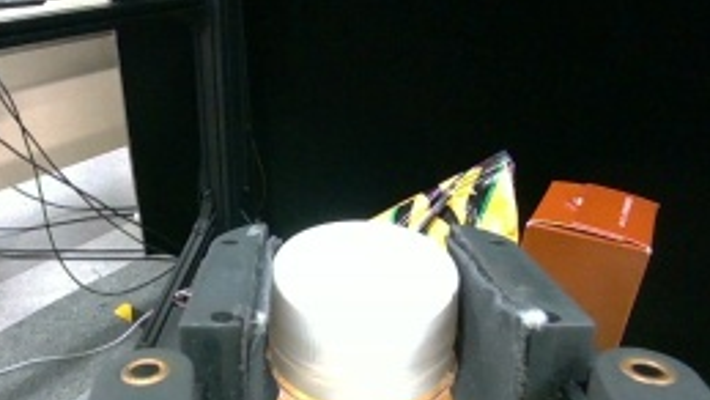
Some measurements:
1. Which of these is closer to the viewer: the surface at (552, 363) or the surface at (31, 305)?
surface at (552, 363)
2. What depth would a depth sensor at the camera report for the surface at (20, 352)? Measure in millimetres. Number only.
1335
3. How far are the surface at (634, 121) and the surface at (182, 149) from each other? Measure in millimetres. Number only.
900
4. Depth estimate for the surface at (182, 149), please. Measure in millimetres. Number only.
1330
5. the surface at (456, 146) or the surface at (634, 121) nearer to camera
surface at (634, 121)
